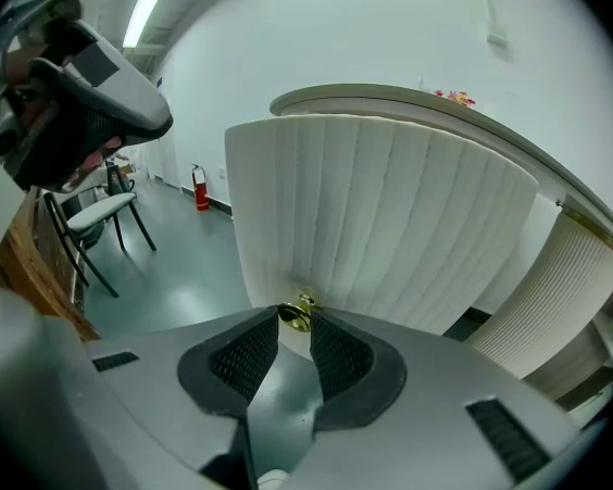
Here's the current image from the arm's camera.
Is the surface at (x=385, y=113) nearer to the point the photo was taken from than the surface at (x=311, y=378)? yep
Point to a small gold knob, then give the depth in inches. (x=296, y=311), 4.5 in
